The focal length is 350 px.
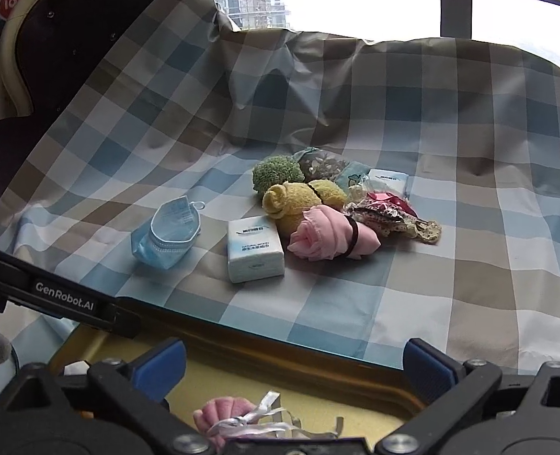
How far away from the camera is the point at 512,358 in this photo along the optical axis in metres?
0.229

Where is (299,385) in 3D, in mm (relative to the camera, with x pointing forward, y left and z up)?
(252, -14, -118)

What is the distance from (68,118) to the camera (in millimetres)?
595

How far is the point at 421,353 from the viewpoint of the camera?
110mm

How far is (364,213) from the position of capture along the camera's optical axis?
0.369 meters

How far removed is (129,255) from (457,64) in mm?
593

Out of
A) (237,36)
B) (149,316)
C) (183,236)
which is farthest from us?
(237,36)

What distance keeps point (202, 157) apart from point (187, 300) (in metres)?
0.375

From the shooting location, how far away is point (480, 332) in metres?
0.257

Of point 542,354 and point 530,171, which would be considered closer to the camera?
point 542,354

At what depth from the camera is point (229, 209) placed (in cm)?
46.9

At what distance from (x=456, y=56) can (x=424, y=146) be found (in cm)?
18.6

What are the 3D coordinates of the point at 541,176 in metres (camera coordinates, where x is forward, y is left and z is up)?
(0.446, -0.401, 0.088)

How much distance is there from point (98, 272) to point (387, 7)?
2.781 ft

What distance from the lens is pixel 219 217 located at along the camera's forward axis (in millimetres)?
453

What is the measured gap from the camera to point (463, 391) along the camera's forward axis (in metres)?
0.069

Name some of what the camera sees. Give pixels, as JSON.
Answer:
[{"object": "white ribbon", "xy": [252, 417]}]

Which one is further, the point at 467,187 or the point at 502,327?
the point at 467,187
